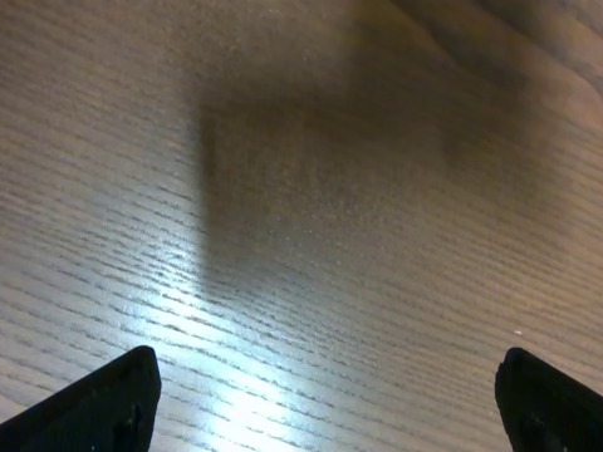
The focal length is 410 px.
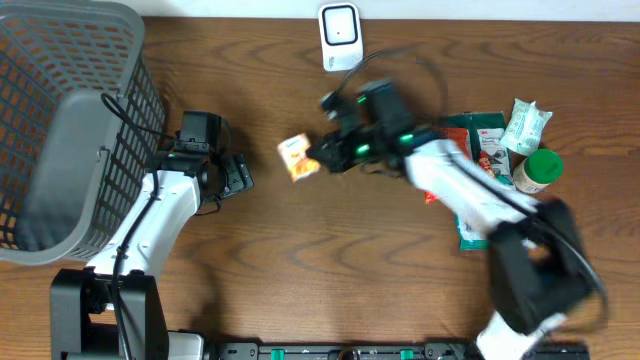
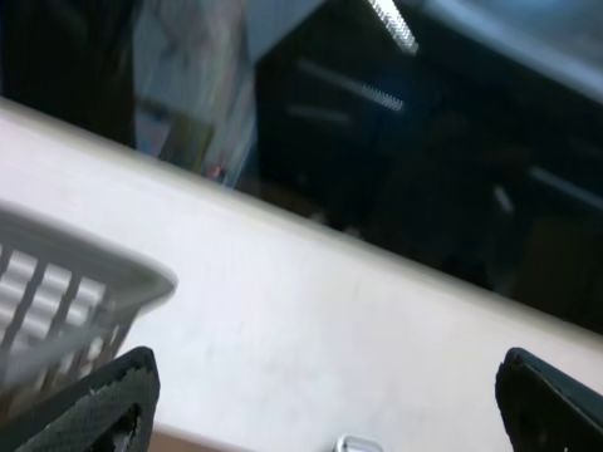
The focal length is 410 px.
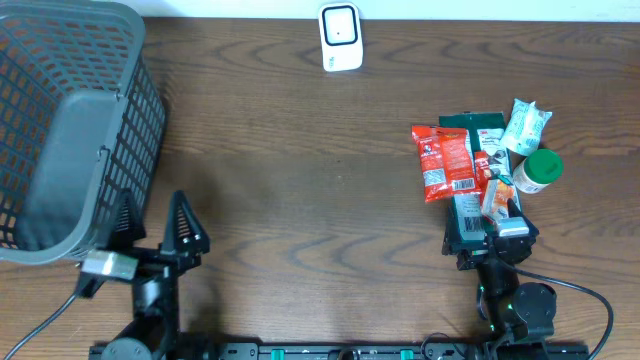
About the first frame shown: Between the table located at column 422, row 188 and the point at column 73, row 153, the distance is 12 cm.
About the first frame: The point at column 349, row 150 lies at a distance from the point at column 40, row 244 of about 11 cm.
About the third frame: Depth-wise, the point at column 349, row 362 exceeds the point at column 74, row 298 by 27 cm.
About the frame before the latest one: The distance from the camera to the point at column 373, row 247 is 69 cm.
